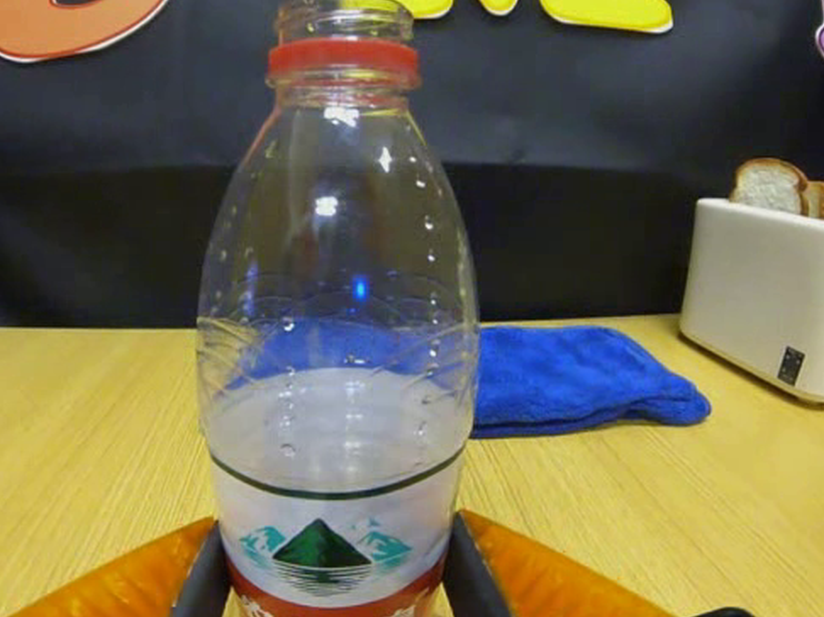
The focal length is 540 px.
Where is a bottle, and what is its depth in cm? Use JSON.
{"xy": [334, 314], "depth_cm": 8.4}
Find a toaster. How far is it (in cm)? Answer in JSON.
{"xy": [794, 280], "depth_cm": 28.7}
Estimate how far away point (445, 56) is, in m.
0.42
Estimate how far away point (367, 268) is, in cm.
8.5
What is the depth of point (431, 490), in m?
0.09
